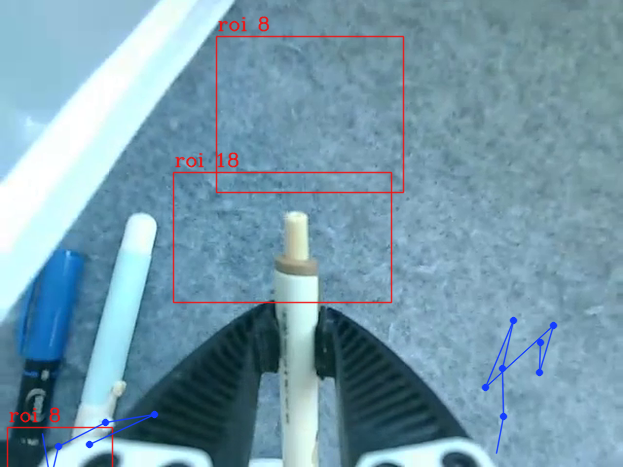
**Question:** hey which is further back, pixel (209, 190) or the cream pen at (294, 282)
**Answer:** Pixel (209, 190).

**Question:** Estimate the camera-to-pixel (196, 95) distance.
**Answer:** 185 millimeters.

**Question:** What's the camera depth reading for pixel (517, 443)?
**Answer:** 175 millimeters.

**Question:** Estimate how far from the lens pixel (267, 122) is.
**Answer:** 185 millimeters.

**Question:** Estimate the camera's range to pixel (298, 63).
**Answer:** 190 millimeters.

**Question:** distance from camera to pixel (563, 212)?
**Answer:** 189 millimeters.

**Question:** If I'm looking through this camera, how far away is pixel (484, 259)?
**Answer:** 184 millimeters.

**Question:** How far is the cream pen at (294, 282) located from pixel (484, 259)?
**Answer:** 100 millimeters.

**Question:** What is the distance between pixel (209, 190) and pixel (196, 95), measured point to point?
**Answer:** 41 millimeters.

